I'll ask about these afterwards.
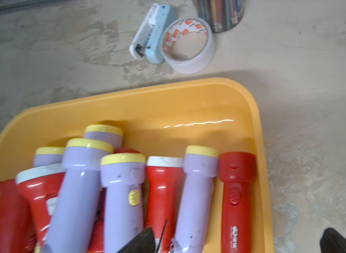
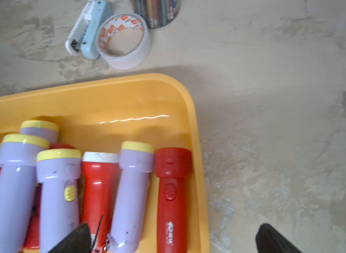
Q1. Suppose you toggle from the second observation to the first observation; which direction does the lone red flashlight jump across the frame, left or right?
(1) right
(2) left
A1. 1

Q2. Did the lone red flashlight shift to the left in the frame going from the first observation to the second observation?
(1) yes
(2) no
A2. 1

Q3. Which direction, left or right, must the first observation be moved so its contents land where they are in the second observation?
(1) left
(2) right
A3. 1

